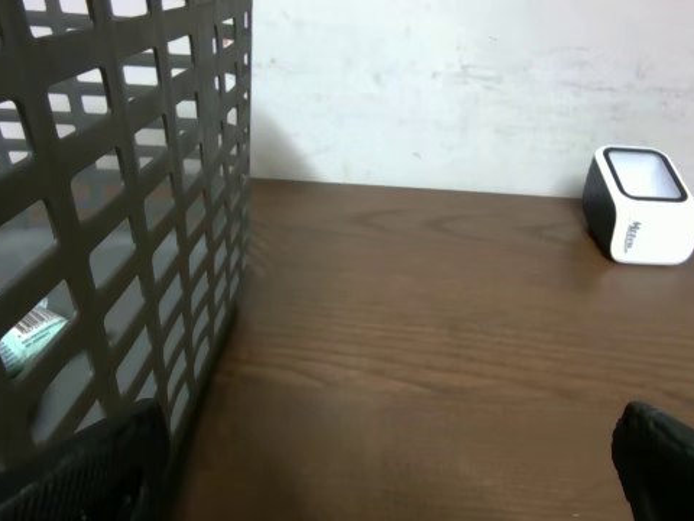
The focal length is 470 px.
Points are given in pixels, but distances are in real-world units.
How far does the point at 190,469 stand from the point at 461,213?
0.401 meters

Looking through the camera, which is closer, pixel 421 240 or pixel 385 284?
pixel 385 284

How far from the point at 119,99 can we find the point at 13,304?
7.0 cm

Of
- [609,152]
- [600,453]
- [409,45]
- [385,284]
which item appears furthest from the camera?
[409,45]

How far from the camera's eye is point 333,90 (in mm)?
562

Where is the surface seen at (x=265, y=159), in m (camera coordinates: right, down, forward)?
(-0.104, -0.130, 0.618)

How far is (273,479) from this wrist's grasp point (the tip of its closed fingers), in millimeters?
199

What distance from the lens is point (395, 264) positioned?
0.458 meters

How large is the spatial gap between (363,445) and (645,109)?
519 millimetres

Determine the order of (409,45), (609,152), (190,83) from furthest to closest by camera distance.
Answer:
(409,45) > (609,152) > (190,83)

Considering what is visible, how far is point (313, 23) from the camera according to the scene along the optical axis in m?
0.527

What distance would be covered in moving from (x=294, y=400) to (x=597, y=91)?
19.30 inches

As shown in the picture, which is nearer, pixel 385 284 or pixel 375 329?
pixel 375 329

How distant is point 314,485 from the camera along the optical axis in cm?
26.2

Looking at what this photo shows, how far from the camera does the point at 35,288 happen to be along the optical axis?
0.413ft

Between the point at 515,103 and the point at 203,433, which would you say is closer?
the point at 203,433

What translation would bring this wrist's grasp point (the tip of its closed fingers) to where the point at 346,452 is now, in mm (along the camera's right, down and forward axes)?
(-8, 80, 186)

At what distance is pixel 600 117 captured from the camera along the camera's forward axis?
543mm

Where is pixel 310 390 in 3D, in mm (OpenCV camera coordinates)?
(-24, 88, 322)

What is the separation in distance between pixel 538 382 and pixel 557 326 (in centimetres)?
7.3

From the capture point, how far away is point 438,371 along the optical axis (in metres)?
0.335

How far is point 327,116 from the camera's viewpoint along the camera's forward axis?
579 millimetres

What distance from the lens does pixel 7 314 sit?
11.7cm

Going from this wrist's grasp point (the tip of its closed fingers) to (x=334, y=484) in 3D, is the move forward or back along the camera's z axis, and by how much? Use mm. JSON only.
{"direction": "forward", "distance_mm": 168}

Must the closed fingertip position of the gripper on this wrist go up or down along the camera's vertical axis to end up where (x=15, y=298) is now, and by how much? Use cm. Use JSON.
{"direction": "up", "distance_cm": 2.5}

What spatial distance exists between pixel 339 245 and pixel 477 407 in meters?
0.234

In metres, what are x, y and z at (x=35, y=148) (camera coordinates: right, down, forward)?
(-0.074, -0.027, 0.119)
